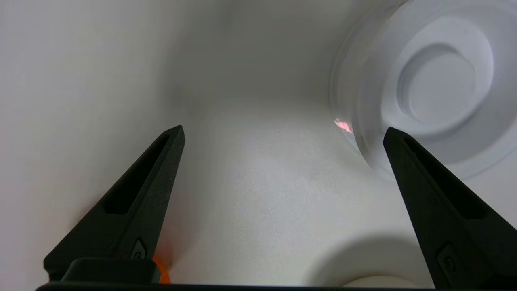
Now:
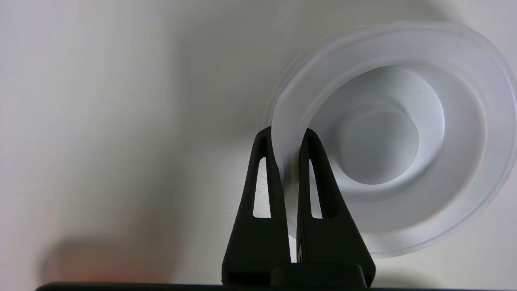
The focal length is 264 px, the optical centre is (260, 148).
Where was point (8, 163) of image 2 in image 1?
[45, 129]
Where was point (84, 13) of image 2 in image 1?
out of view
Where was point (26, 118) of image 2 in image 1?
[64, 86]
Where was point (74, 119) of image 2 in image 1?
[108, 87]
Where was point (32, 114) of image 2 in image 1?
[70, 82]
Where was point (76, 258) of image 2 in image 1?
hidden
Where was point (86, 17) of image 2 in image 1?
out of view
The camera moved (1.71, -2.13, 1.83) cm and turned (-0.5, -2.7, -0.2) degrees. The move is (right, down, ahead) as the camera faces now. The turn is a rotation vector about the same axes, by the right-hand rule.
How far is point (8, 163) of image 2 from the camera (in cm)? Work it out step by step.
Match in image 1: (45, 129)
Lens distortion: small
With the camera's turn undone = (45, 129) rotated by (0.5, 2.7, 0.2) degrees = (65, 127)
Parallax in x = 65 - 8 = 57 px
Pixels from centre = 65 - 260 = -195 px
Depth = (focal length × move right - pixels from centre × move ahead) / parallax = (264 × 1.71 - (-195) × 1.83) / 57 = (451.44 - (-356.85)) / 57 = 808.29 / 57 = 14.2 cm
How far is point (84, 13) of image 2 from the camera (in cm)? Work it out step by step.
Match in image 1: out of view, so can't triangulate
Depth by eye ≈ 12.4 cm
